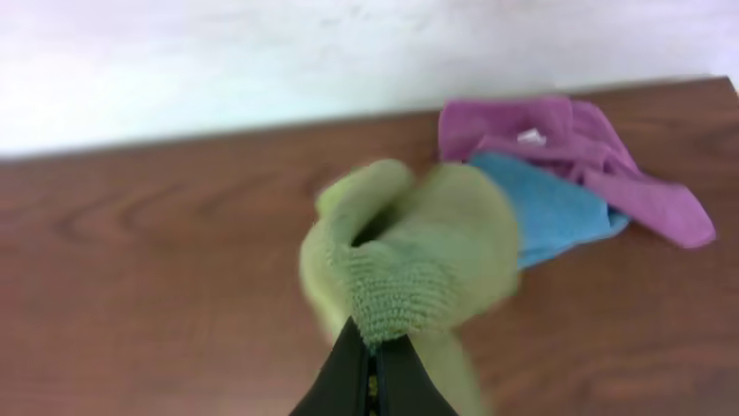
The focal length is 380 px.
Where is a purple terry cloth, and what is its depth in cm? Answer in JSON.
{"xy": [581, 151], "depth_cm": 40.9}
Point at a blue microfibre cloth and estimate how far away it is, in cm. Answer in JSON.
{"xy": [566, 217], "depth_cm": 37.7}
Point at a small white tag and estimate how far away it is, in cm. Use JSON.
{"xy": [529, 138], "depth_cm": 42.9}
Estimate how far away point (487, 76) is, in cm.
47.9
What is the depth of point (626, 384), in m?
0.373
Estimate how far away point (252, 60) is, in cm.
42.5
